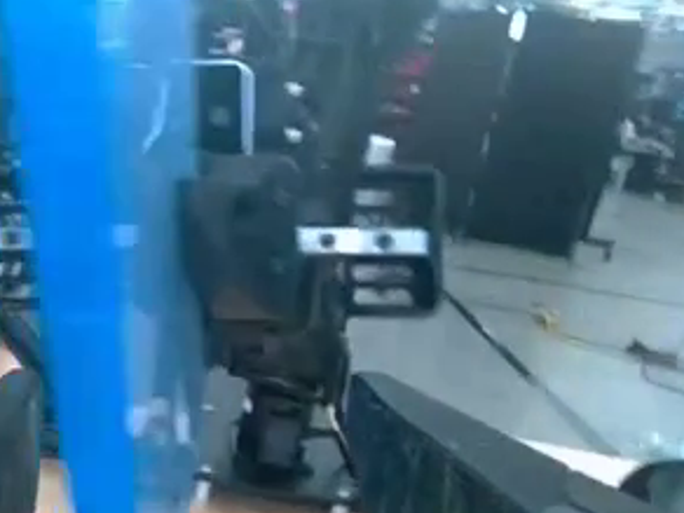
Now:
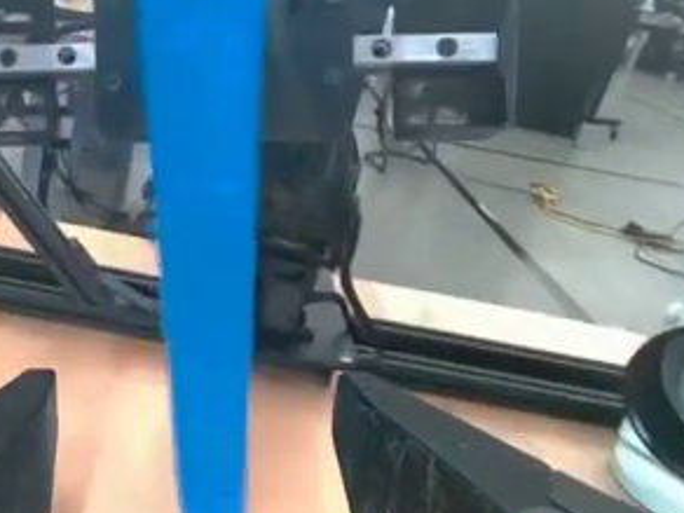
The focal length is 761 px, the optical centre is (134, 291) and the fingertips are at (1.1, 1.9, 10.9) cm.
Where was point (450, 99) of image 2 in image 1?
[393, 282]
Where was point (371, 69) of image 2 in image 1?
[320, 255]
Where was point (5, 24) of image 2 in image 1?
[9, 206]
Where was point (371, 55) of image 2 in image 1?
[318, 244]
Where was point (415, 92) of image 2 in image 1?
[361, 276]
